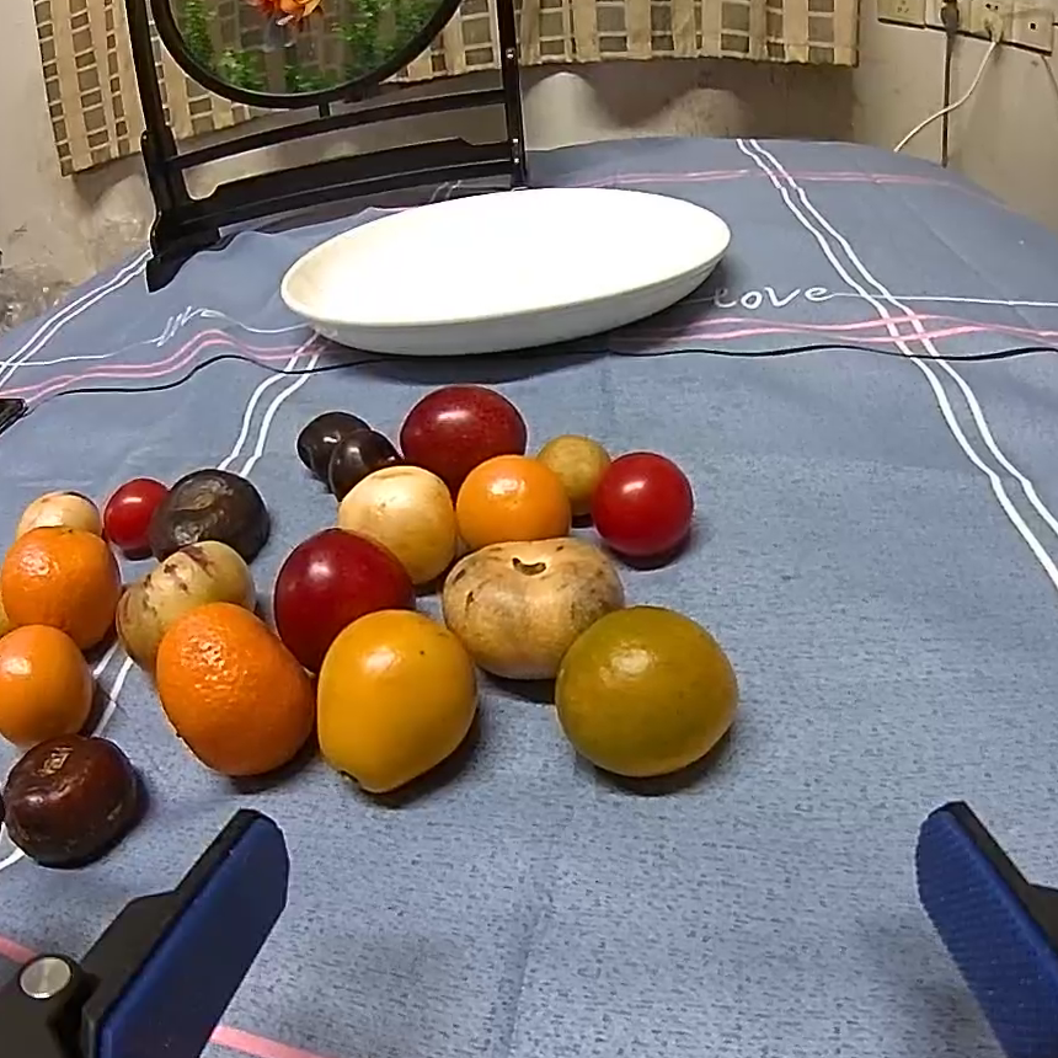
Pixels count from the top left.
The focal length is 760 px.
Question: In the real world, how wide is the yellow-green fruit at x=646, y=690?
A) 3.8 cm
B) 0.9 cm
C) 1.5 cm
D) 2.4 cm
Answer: A

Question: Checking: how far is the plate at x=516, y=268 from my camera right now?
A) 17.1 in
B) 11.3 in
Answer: A

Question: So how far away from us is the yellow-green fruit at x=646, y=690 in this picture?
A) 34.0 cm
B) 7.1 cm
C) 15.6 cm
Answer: C

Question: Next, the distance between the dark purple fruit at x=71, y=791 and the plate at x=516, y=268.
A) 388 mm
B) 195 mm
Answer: A

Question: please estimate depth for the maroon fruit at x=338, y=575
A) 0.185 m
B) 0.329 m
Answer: A

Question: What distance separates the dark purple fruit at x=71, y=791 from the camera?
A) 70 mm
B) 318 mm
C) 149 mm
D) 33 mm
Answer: C

